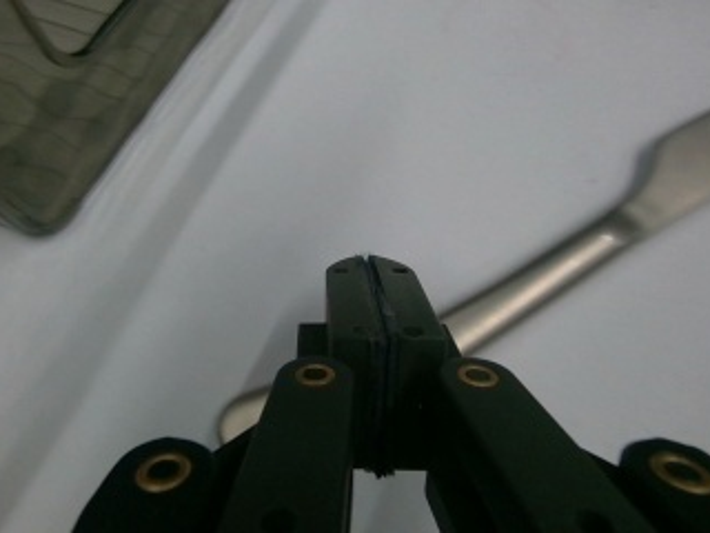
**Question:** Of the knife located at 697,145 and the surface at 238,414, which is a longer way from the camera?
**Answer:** knife located at 697,145

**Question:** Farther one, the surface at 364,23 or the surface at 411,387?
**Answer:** surface at 364,23

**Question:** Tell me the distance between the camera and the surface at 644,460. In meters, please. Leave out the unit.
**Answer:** 0.060

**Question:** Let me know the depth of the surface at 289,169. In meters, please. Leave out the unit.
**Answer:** 0.142

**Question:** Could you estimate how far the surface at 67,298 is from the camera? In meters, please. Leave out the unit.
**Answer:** 0.125

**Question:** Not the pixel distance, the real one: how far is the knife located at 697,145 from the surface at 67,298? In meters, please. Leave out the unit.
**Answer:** 0.182

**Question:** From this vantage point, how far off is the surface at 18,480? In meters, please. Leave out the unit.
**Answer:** 0.106

